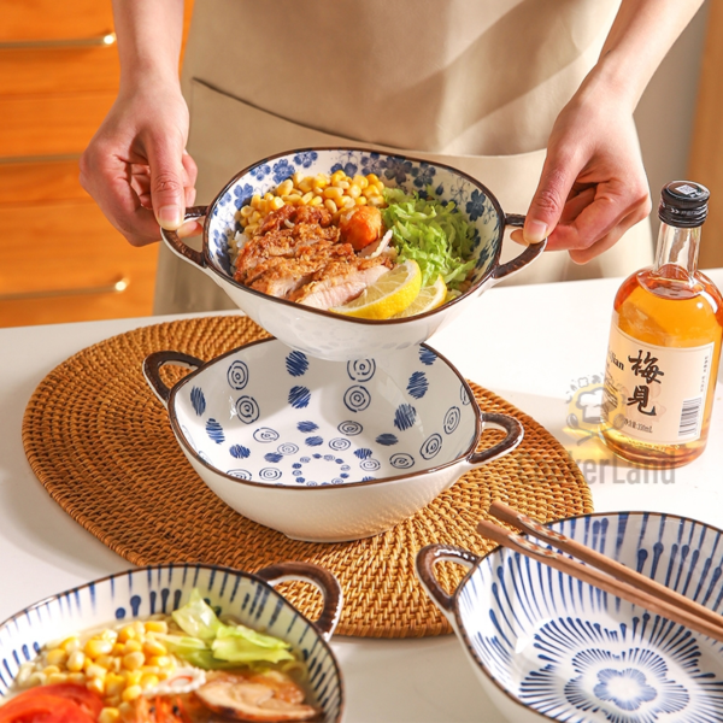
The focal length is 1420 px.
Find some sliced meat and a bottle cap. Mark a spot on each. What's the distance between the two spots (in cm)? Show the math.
Sliced meat: at (340, 282), depth ≈ 92.2 cm
Bottle cap: at (683, 204), depth ≈ 89.2 cm
Offset across the image ≈ 22.0 cm
Depth offset = 92.2 - 89.2 = 3.0 cm
Straight-line distance = sqrt(offset across the image^2 + depth offset^2) = sqrt(22.0^2 + 3.0^2) = 22.2 cm
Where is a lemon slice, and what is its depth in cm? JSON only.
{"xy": [386, 294], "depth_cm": 89.7}
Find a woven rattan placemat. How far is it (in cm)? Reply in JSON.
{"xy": [192, 523], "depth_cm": 92.9}
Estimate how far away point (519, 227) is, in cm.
97.2
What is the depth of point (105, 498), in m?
0.947
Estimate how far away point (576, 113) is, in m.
1.040
